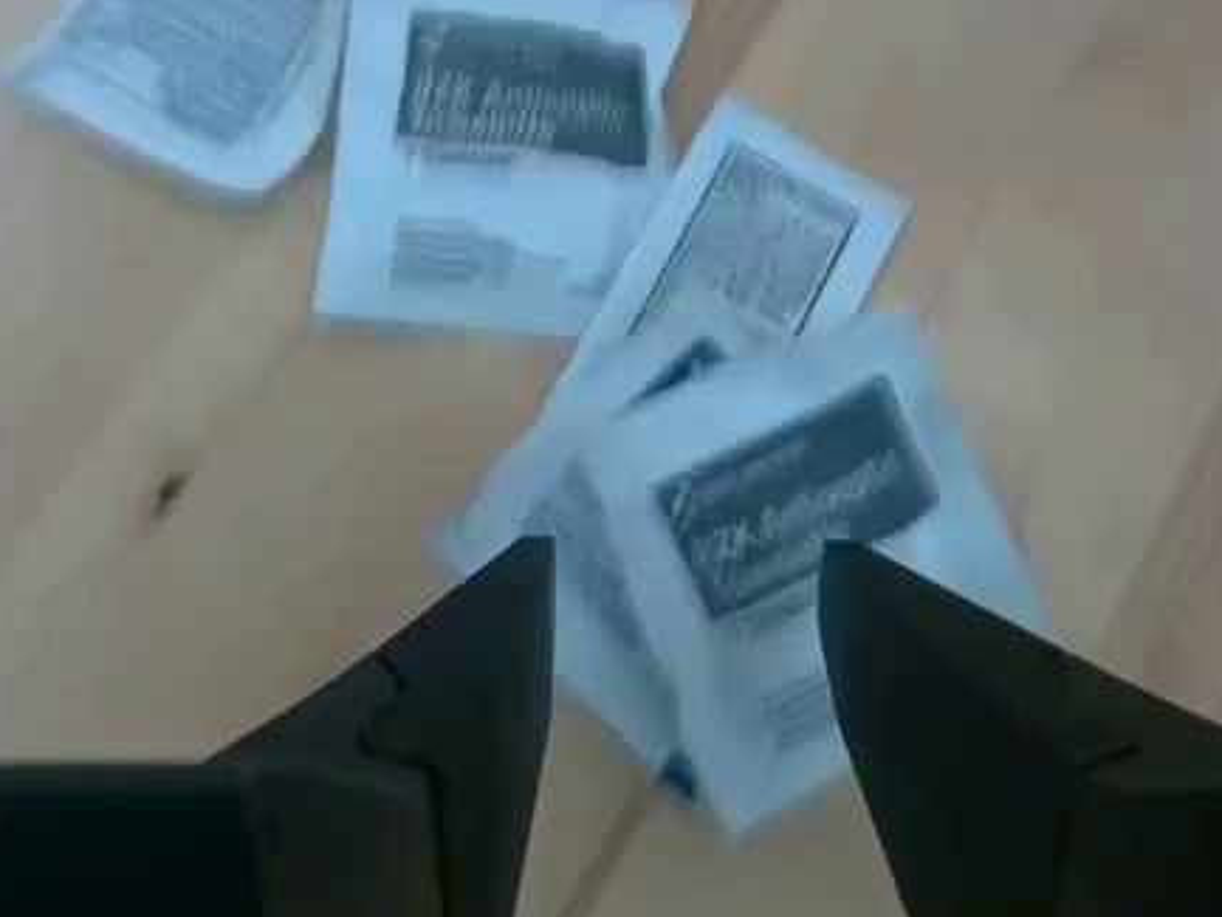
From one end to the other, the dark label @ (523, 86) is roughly 3.4cm.
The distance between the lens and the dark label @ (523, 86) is 13.1cm.
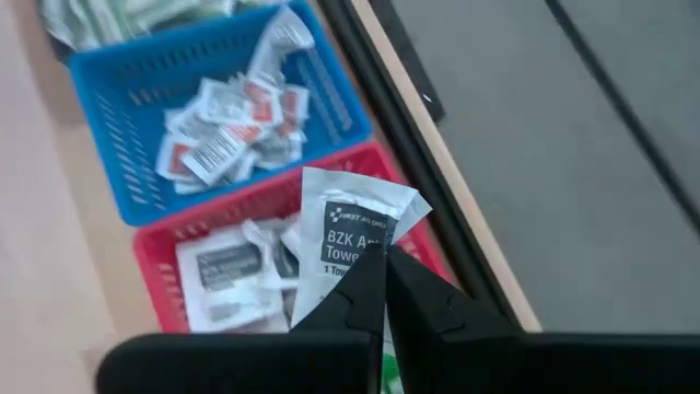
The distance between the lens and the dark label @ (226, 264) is 20.9cm.
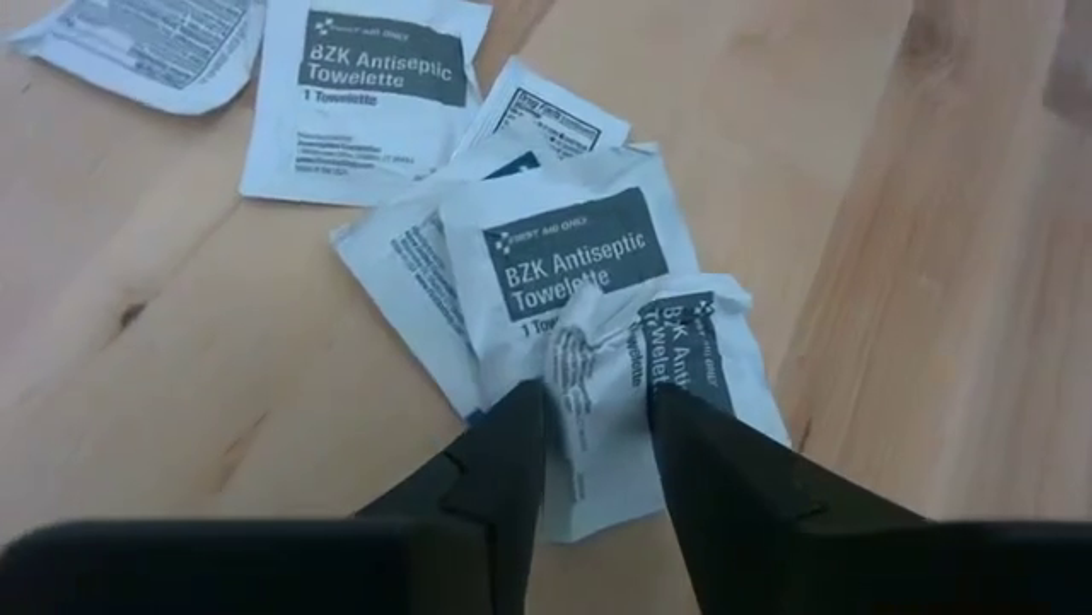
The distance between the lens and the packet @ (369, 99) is 12.3cm.
